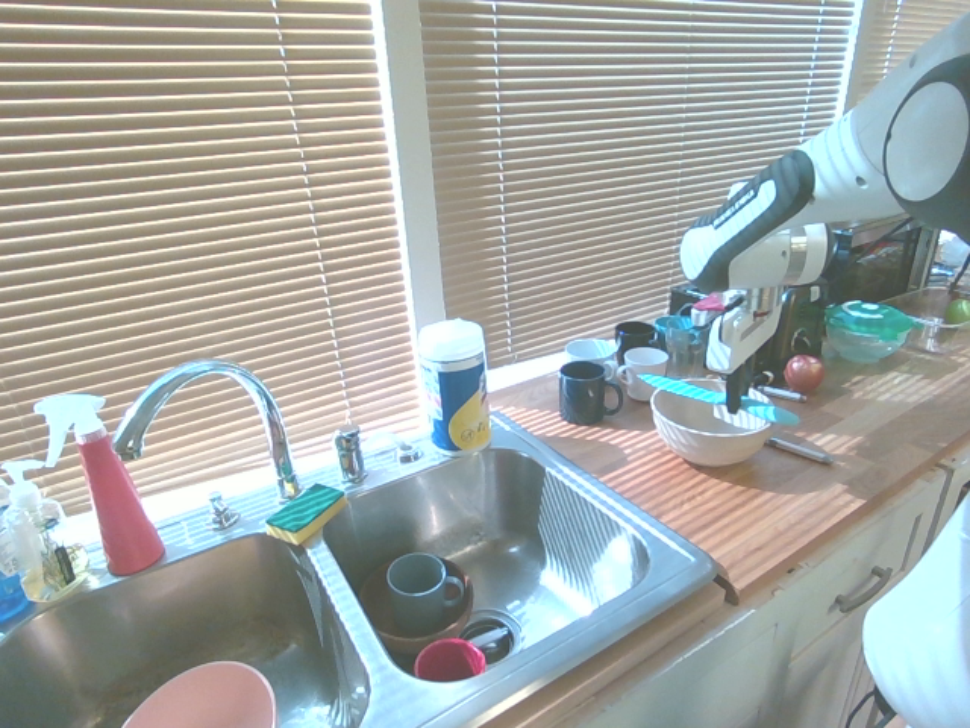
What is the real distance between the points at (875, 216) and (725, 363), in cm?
30.4
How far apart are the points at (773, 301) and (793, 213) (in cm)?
28.6
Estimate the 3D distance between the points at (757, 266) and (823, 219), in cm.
14.7
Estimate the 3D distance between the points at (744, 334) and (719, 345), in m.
0.059
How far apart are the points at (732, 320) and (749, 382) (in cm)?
15.7
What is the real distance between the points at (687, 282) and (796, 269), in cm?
12.5
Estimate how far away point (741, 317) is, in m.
0.825
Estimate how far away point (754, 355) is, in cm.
91.3
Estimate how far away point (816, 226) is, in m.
0.709
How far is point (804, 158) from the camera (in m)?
0.553
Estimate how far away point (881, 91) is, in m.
0.471
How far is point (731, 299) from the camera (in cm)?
84.1
